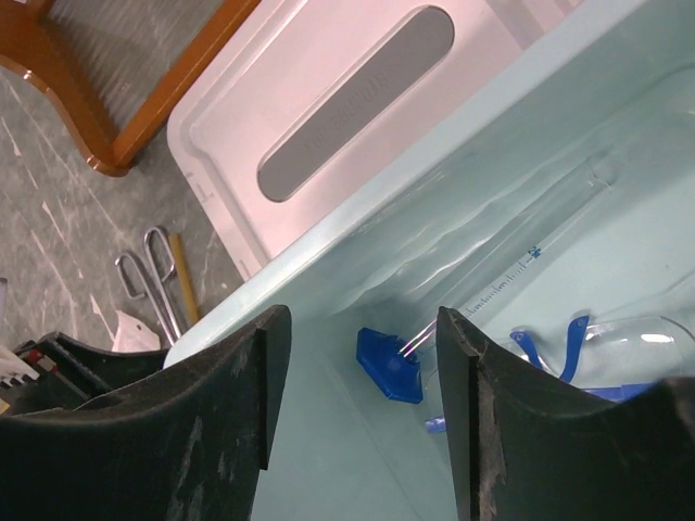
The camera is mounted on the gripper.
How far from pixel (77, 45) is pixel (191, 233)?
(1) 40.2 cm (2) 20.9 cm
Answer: (2) 20.9 cm
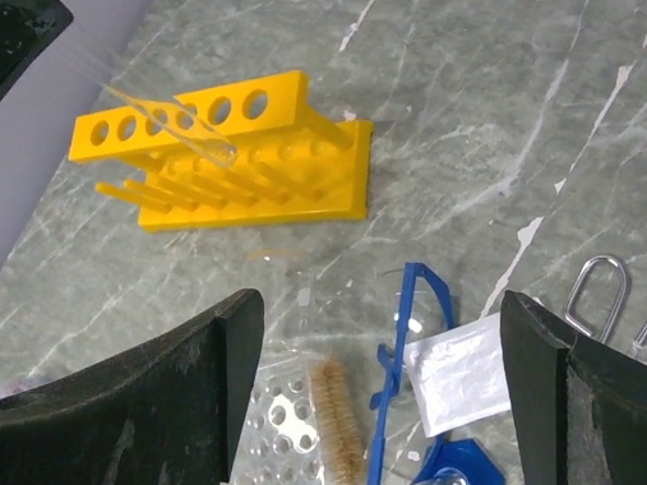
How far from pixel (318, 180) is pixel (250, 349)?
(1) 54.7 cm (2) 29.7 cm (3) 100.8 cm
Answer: (2) 29.7 cm
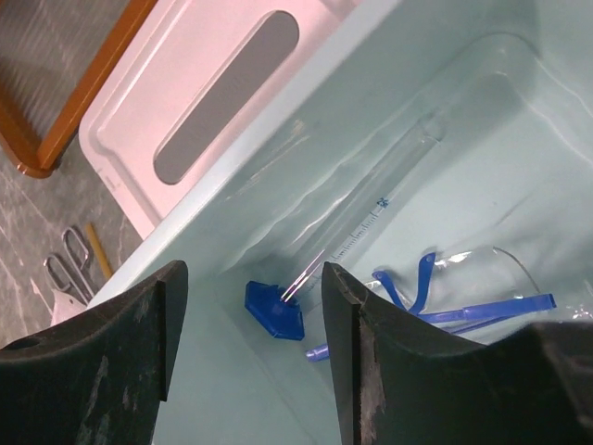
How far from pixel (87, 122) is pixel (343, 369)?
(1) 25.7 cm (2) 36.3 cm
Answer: (2) 36.3 cm
